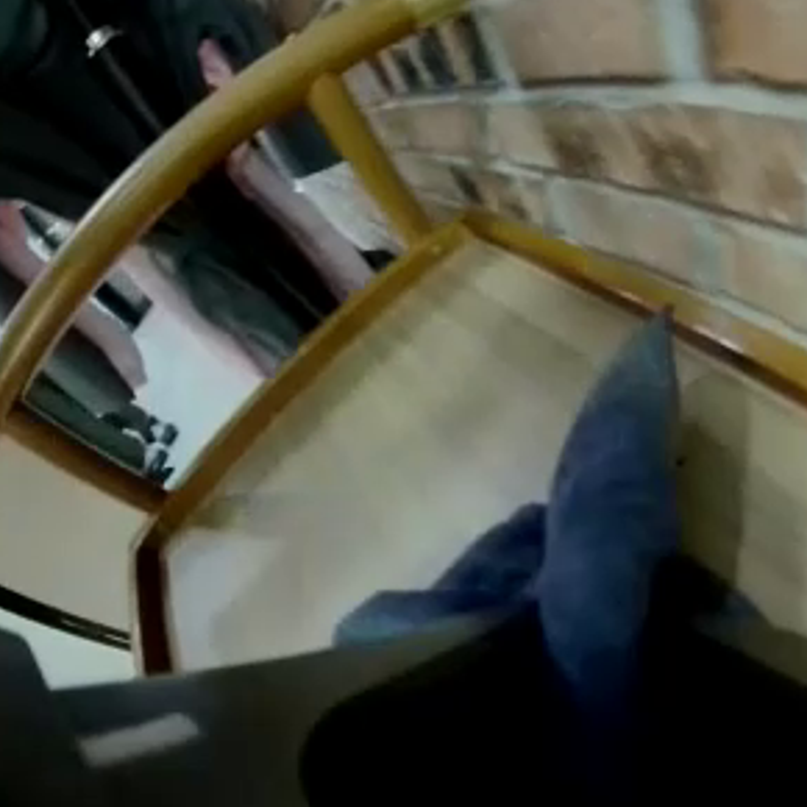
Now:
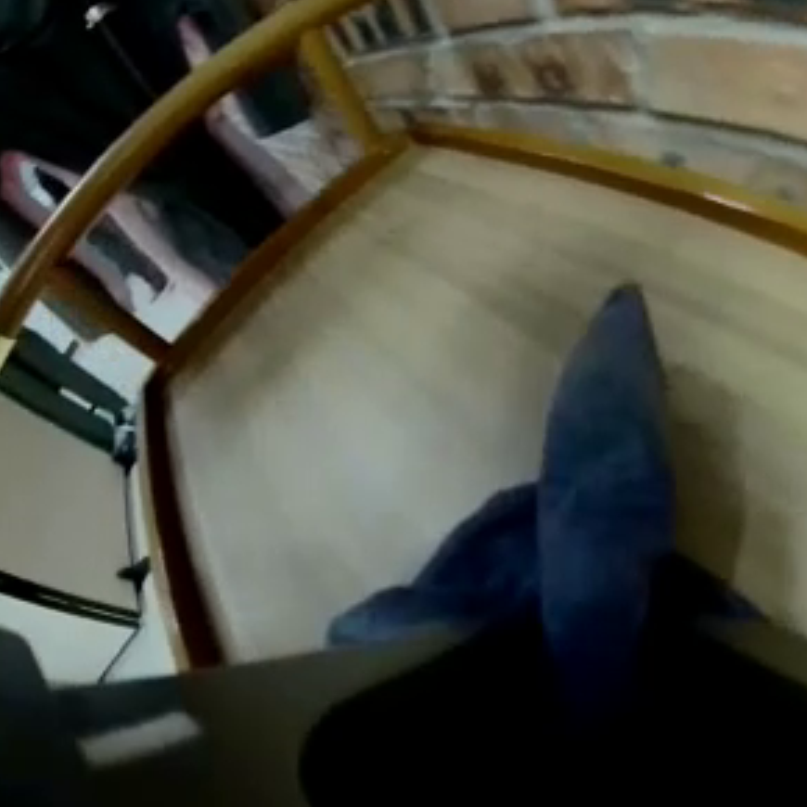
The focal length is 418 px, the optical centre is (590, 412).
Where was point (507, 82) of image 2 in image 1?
[603, 159]
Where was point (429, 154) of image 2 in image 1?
[491, 261]
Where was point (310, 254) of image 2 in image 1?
[332, 404]
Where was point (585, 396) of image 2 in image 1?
moved
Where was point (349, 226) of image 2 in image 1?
[384, 370]
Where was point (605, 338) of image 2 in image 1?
moved
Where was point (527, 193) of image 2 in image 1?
hidden
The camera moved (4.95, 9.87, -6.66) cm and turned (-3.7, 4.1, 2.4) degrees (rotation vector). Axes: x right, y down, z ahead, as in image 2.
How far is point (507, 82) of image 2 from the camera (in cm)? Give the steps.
In image 1: (603, 159)
Lens distortion: too large to triangulate
Depth ≈ 27.0 cm
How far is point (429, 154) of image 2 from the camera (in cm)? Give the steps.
In image 1: (491, 261)
Lens distortion: too large to triangulate
Depth ≈ 26.8 cm
